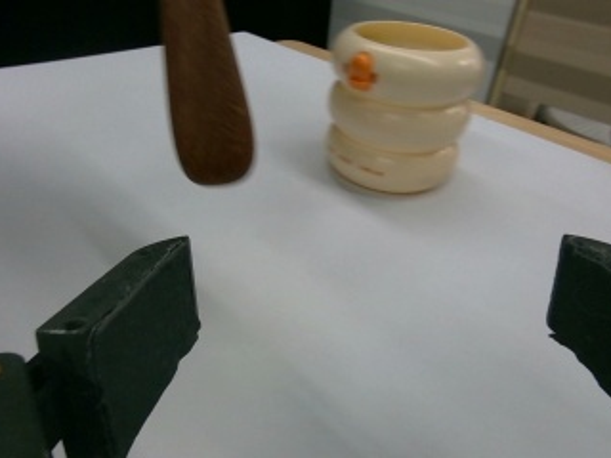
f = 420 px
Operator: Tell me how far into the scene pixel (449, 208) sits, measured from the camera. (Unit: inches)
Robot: 11.3 inches
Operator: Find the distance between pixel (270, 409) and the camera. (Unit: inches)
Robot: 6.7 inches
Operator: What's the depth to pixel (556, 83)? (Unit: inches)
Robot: 49.9 inches
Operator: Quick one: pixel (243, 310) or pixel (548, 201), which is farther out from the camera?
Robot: Pixel (548, 201)
